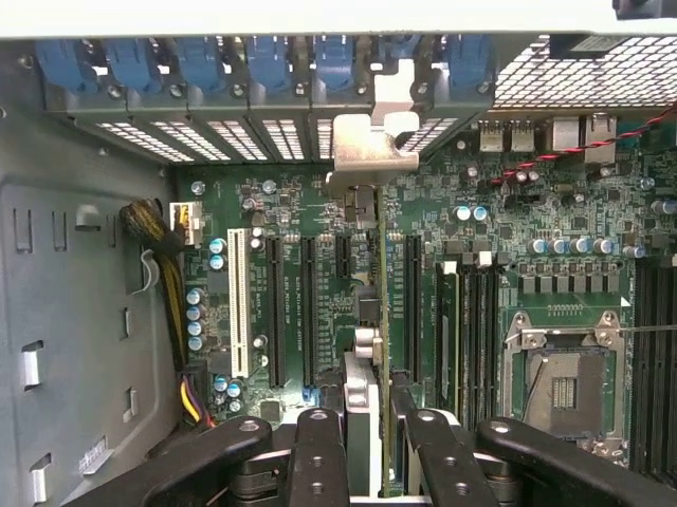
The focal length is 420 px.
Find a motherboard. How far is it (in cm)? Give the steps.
Pixel: (511, 264)
Endpoints: (186, 284), (640, 301)
Apparent size = √((640 - 186)² + (301 - 284)²) = 454 px
True size ≈ 27.7 cm
Depth = focal length · true size / apparent size = 420 · 27.7 / 454 = 25.6 cm
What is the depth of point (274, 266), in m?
0.24
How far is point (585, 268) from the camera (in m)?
0.25
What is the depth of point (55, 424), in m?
0.14
